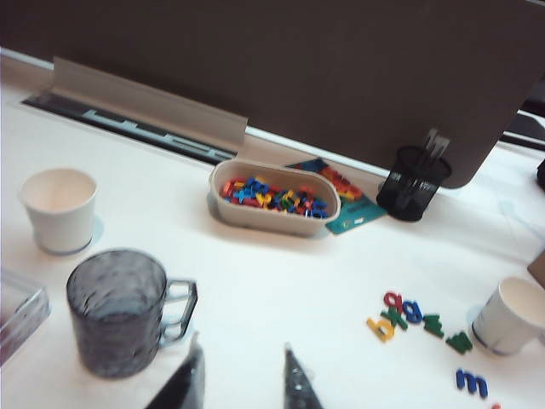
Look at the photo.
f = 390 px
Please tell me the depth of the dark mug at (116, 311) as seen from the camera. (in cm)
Approximately 39.2 cm.
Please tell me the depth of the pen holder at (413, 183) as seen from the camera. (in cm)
Approximately 61.6 cm.
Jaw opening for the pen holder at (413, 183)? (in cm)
That'd be about 7.6 cm.
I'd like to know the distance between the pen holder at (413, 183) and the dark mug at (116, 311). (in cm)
About 46.1 cm, straight-line.
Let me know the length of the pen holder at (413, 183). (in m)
It's about 0.113 m long.
